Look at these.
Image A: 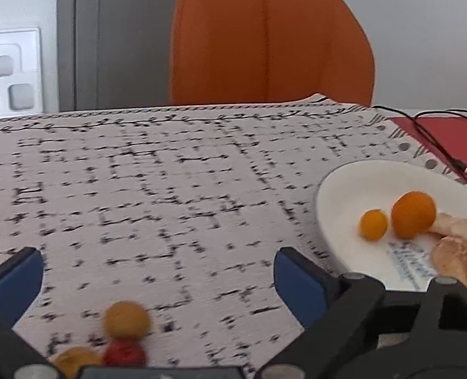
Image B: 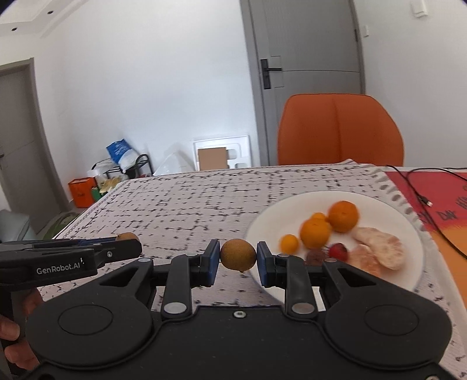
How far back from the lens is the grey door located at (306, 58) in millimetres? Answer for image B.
1335 mm.
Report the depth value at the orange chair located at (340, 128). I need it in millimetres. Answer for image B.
Somewhere near 706 mm.
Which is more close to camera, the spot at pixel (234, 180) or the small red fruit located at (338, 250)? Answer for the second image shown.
I'd say the small red fruit located at (338, 250).
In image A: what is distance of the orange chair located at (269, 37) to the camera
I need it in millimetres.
I'd say 819 mm.
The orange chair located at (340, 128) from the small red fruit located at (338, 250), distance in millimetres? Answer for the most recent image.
About 627 mm apart.
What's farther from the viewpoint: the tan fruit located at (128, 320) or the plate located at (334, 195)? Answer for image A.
The more distant is the plate.
